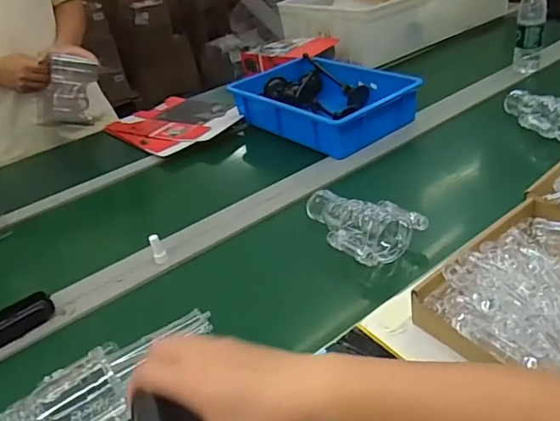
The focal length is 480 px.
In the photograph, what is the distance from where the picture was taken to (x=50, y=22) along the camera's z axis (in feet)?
4.23

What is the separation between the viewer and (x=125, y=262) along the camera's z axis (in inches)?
30.95

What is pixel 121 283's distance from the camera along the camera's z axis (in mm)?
770

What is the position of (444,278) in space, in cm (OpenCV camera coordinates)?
(20.1, 8.3, 57.7)

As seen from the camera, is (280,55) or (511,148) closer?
(511,148)

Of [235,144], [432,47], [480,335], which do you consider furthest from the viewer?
[432,47]

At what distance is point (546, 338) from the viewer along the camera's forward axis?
478 mm

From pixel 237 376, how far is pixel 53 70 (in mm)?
1011

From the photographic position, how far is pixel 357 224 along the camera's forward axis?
0.73 m

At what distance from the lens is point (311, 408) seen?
33.4cm

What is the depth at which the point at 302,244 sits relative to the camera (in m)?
0.81

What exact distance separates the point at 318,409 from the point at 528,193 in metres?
0.52

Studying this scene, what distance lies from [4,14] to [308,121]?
2.636 ft

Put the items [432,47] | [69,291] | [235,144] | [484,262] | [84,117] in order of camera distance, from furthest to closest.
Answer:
[432,47], [235,144], [84,117], [69,291], [484,262]

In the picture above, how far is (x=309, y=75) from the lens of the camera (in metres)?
1.28

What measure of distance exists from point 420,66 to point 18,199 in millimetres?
1300

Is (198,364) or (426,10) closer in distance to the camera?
(198,364)

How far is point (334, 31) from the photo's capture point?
1.49 m

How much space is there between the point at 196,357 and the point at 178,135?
928mm

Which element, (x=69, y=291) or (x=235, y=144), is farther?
(x=235, y=144)

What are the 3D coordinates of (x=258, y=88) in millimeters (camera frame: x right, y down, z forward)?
(-53, -310, 1232)

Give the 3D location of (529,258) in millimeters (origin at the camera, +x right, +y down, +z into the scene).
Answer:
(309, 59, 579)

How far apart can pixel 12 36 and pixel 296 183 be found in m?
0.83
